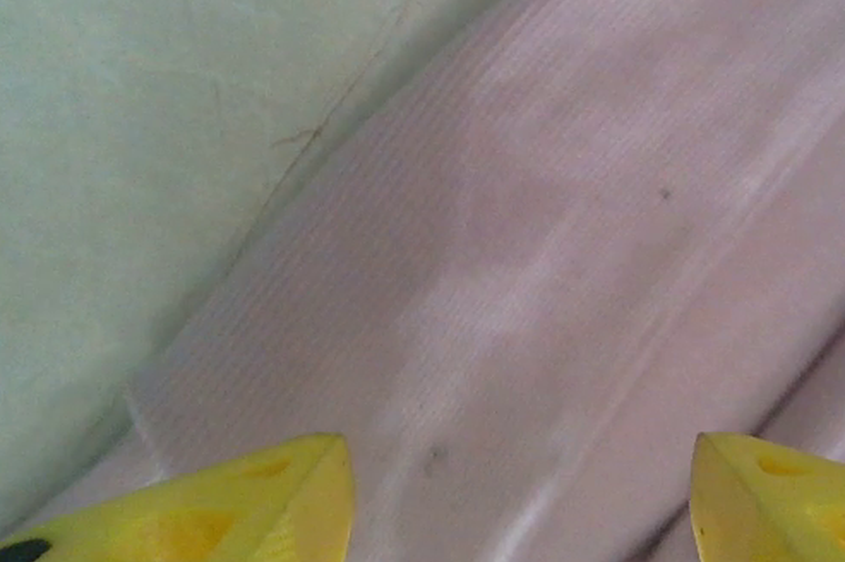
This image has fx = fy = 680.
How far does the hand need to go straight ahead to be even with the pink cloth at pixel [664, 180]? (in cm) 6.3 centimetres
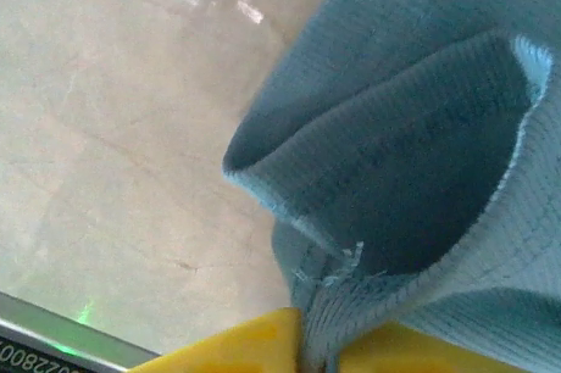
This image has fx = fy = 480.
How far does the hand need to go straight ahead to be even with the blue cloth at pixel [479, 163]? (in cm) 2.5 centimetres
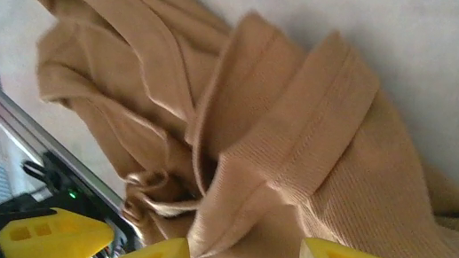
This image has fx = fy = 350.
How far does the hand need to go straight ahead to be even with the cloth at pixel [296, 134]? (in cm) 5.7 centimetres
